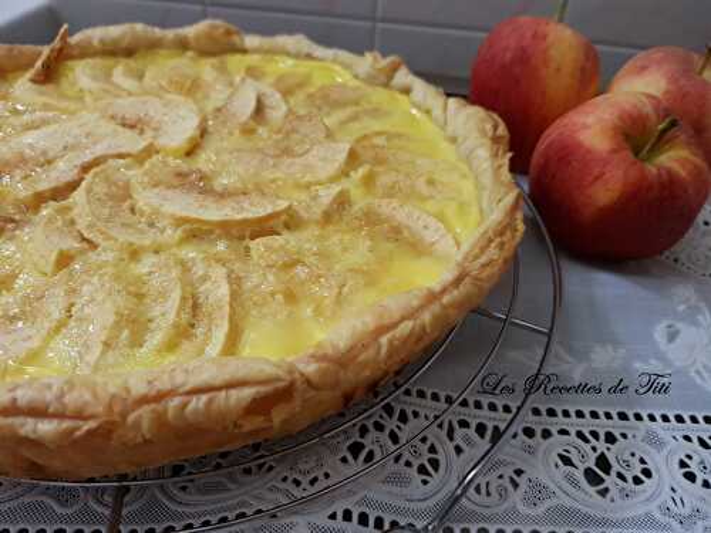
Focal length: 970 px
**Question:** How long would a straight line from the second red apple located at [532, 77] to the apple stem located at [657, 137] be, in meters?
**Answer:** Best guess: 0.078 meters.

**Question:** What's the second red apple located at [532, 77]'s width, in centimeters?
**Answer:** Just about 7.7 centimeters.

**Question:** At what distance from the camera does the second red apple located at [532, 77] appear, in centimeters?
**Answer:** Estimated at 48.2 centimeters.

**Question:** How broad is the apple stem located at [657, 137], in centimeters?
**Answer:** That'd be about 0.4 centimeters.

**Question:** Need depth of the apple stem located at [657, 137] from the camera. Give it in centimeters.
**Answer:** It's about 43.0 centimeters away.

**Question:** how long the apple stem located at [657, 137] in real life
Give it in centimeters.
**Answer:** Probably 2.4 centimeters.

